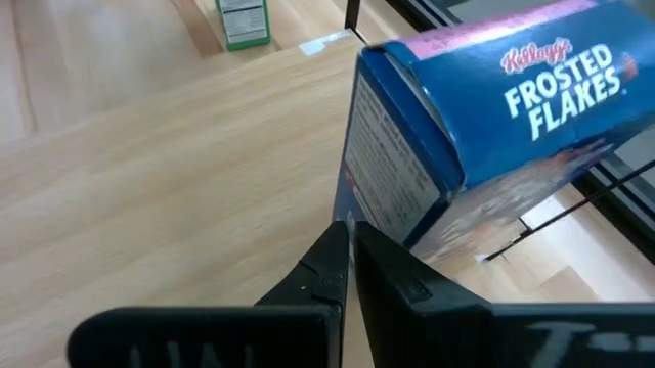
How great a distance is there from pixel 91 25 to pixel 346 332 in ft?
1.210

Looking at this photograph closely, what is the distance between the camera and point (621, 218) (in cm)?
23.9

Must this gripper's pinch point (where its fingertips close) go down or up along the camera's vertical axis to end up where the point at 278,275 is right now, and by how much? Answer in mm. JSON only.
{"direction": "down", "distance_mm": 29}

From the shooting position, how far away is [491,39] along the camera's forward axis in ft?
0.261

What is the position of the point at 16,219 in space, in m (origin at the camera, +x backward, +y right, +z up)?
(-0.184, -0.169, -0.020)

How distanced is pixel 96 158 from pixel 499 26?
22.0 centimetres

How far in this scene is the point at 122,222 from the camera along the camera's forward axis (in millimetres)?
185

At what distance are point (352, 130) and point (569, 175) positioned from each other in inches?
2.95

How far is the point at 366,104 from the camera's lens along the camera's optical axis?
0.088 meters

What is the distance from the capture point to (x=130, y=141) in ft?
0.693

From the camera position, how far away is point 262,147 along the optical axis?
21.3 cm

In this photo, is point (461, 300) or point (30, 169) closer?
point (461, 300)

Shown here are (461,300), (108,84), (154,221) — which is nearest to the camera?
(461,300)

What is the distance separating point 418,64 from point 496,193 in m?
0.039

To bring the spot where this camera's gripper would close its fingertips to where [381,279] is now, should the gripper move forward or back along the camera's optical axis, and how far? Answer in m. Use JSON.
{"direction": "back", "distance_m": 0.035}

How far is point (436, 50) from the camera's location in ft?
0.253

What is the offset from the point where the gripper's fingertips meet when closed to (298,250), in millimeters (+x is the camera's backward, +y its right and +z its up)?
(-71, -25, -18)

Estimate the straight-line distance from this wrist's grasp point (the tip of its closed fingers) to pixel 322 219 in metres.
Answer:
0.081

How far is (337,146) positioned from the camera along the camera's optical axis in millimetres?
215

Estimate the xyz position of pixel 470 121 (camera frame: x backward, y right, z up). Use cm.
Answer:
(-7.1, 3.0, 1.3)

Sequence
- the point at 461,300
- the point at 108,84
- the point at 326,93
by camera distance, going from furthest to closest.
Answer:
1. the point at 108,84
2. the point at 326,93
3. the point at 461,300

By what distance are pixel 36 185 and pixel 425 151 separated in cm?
22.5

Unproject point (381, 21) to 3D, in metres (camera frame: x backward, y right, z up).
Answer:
(-0.348, 0.058, 0.166)

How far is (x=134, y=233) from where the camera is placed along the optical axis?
0.597ft

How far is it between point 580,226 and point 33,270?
34.2 centimetres

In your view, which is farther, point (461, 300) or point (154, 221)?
point (154, 221)
